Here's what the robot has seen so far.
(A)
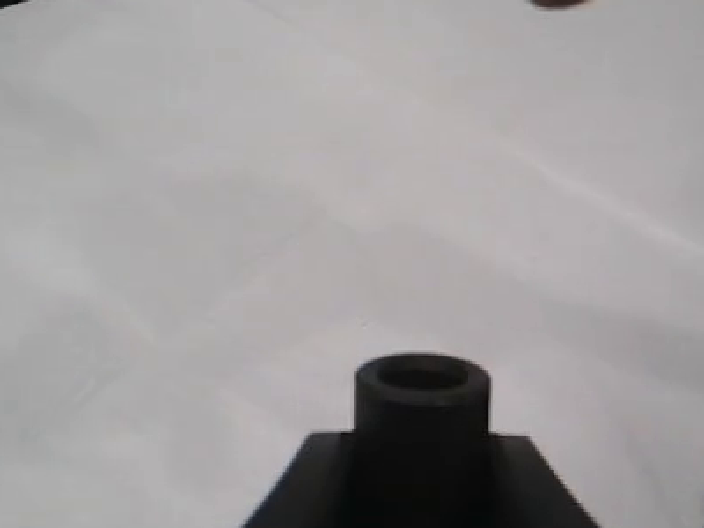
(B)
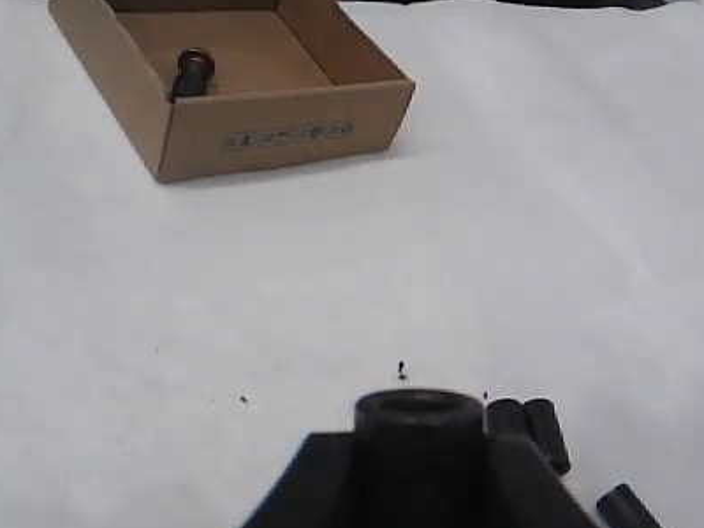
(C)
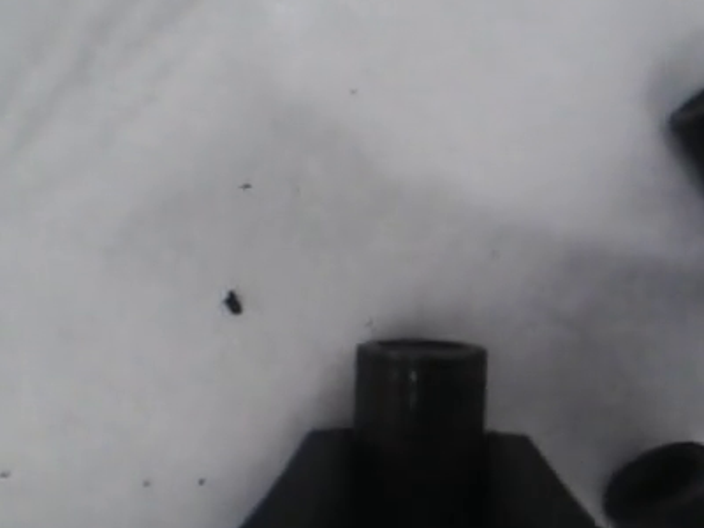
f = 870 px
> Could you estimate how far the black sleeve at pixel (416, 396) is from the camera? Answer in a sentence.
The distance from the camera to the black sleeve at pixel (416, 396) is 11.0 cm.
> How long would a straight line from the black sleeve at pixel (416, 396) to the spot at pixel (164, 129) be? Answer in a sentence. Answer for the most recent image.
The actual distance between the black sleeve at pixel (416, 396) and the spot at pixel (164, 129) is close to 5.0 cm.
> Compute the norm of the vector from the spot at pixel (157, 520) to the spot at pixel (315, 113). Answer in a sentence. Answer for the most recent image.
As the crow flies, the spot at pixel (157, 520) to the spot at pixel (315, 113) is 6.1 cm.
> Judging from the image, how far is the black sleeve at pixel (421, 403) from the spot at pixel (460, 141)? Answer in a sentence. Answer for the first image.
The real-world distance between the black sleeve at pixel (421, 403) and the spot at pixel (460, 141) is approximately 61.5 cm.
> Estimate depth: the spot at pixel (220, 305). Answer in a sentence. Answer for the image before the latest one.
The range from the camera to the spot at pixel (220, 305) is 39.5 cm.
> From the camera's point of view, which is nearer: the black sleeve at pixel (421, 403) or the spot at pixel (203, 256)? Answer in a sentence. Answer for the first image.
Of the black sleeve at pixel (421, 403) and the spot at pixel (203, 256), the one in front from the camera's view is the black sleeve at pixel (421, 403).
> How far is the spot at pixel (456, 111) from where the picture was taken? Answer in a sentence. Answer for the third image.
The distance from the camera to the spot at pixel (456, 111) comes out to 12.7 cm.
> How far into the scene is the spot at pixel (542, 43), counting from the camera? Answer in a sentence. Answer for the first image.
Along the camera's viewing axis, the spot at pixel (542, 43) is 65.0 cm out.
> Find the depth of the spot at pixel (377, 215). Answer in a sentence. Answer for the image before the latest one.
The distance from the camera to the spot at pixel (377, 215) comes out to 47.5 cm.
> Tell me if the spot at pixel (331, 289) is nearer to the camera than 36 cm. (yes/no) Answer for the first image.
no
